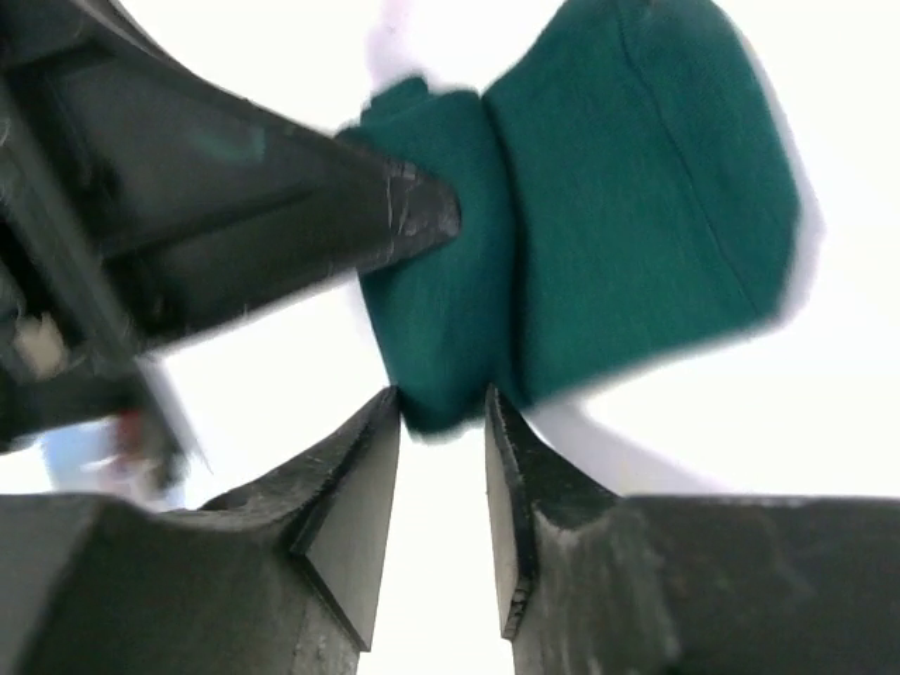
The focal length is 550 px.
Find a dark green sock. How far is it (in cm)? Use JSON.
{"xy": [639, 245], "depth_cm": 12.7}
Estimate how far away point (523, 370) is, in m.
0.153
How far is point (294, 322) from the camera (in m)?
0.244
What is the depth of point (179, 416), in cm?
35.3
